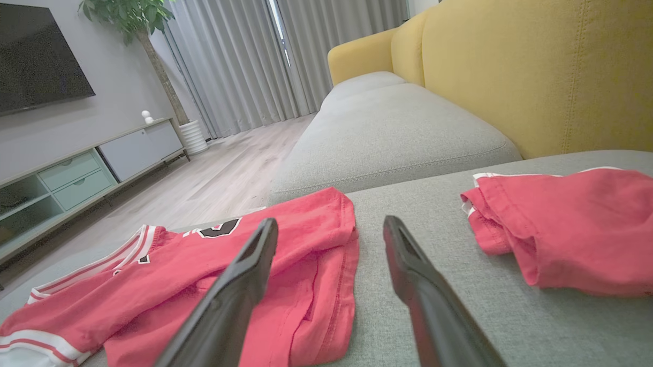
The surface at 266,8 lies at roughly 3.24 metres from the camera.
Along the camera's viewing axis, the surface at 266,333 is 0.18 metres out.
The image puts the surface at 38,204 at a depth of 1.63 metres.
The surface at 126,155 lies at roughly 2.18 metres from the camera.
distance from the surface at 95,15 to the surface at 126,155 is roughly 1.53 metres
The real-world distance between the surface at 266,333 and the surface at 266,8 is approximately 3.80 metres.
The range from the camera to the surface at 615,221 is 0.17 metres.
